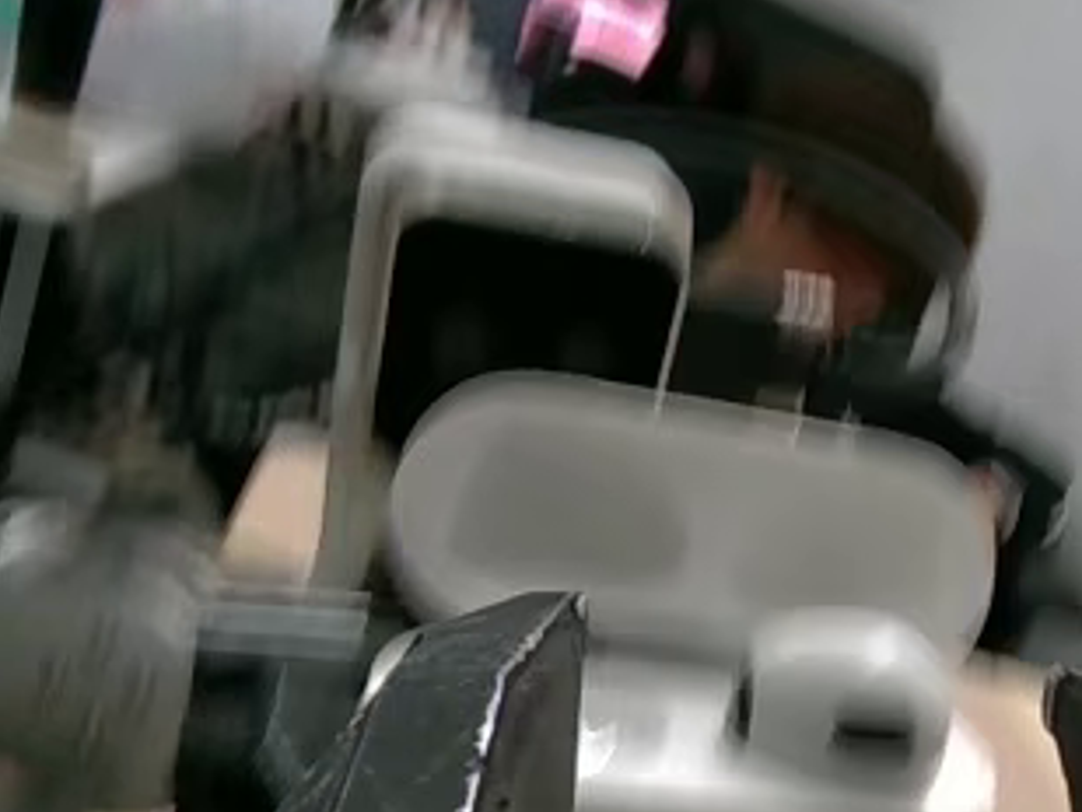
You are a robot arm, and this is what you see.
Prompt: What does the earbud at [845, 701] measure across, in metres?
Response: 0.020 metres

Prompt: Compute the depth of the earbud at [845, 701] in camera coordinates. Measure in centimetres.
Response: 12.7 centimetres

